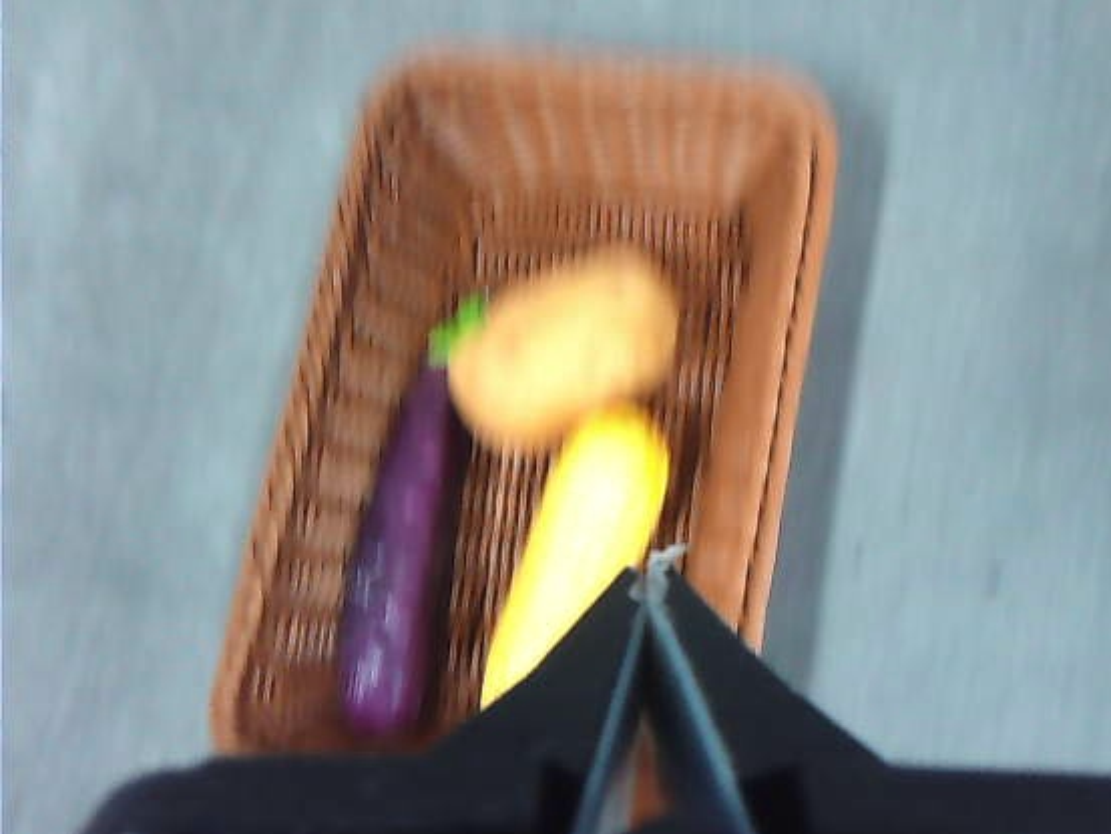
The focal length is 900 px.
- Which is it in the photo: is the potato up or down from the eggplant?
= up
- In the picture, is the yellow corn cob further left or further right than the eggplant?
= right
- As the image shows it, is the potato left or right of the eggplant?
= right
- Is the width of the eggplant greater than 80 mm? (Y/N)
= N
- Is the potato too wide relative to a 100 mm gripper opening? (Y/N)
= N
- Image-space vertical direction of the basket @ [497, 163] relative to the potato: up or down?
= up
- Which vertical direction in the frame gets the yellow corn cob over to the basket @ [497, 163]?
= up
